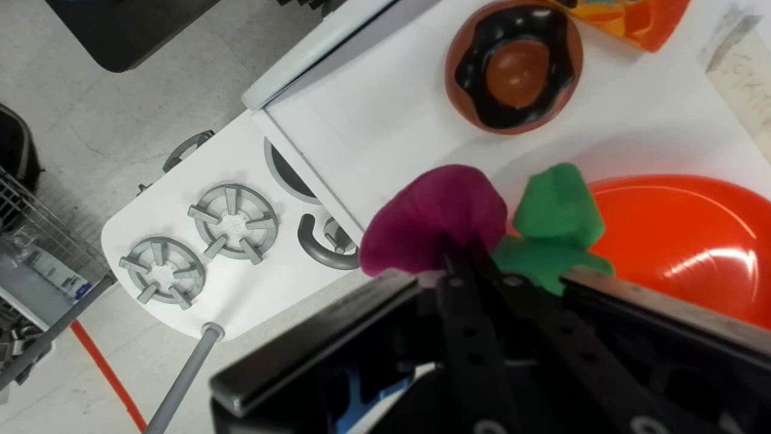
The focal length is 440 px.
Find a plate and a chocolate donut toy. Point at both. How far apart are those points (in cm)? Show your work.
Plate: pixel (681, 241), depth: about 24.3 cm
Chocolate donut toy: pixel (514, 67), depth: about 19.3 cm
Offset in the image plane: about 13.3 cm
Depth offset = 24.3 - 19.3 = 5.0 cm
Total distance = sqrt(offset in the image plane^2 + depth offset^2) = sqrt(13.3^2 + 5.0^2) = 14.2 cm
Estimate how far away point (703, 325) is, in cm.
10.3
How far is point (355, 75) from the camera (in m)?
0.23
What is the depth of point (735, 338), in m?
0.10
